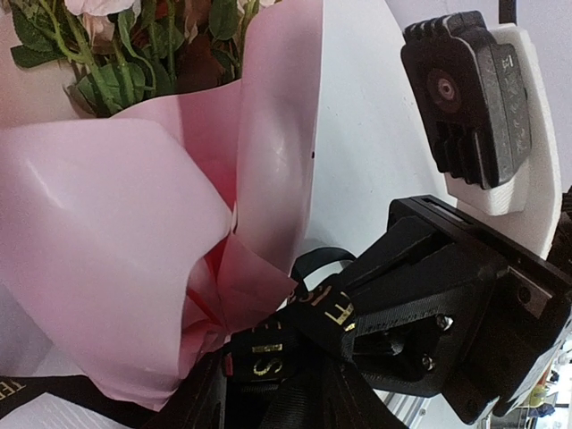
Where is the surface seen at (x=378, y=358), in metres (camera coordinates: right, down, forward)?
(0.038, 0.057, 0.102)

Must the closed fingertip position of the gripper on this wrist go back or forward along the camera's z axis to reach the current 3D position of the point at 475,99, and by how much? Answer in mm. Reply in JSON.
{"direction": "back", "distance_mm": 26}

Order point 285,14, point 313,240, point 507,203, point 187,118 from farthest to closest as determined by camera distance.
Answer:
point 313,240 → point 187,118 → point 285,14 → point 507,203

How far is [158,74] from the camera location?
0.476ft

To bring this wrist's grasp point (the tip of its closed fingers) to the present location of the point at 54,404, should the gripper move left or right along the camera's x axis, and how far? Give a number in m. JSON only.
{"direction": "left", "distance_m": 0.121}

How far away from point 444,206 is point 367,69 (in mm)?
305

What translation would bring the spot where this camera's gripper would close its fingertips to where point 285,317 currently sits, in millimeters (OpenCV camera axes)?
(2, -17, 0)

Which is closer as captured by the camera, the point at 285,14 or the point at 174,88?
the point at 285,14

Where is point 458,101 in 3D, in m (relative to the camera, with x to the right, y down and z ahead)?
(0.053, -0.032, 0.075)

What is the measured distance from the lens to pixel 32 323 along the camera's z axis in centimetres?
11.3

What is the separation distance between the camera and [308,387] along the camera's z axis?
79mm

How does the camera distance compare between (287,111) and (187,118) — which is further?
(187,118)

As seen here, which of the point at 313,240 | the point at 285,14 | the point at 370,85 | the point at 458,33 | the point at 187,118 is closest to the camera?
the point at 458,33

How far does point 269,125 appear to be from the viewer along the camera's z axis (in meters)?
0.115

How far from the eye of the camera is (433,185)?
1.477 feet

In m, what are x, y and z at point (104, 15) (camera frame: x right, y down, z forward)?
(-0.090, -0.100, 0.118)

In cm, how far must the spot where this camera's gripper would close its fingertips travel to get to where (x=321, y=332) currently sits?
2.1

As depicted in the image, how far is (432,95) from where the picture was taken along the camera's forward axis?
0.085 meters

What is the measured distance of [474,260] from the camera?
85mm

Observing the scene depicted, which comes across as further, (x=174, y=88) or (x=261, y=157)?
(x=174, y=88)

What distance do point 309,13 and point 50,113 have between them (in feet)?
0.478

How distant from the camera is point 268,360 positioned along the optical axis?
3.32 inches

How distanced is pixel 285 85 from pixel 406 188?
315mm

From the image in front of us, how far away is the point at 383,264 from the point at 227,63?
14.7cm

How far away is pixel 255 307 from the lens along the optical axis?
119 mm

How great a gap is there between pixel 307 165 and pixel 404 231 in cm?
5.1

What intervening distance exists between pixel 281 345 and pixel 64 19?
0.642 ft
